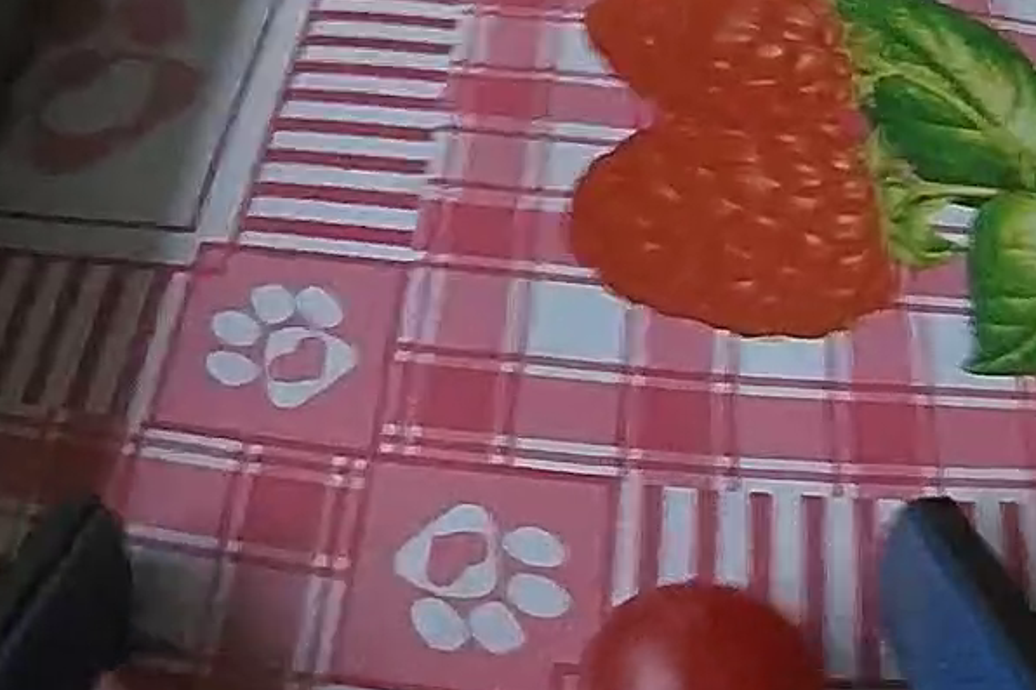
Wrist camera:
A gripper closing on the red fruit @ column 746, row 226 needs an opening of about 0.047m.
The camera depth at the red fruit @ column 746, row 226 is 0.152m.
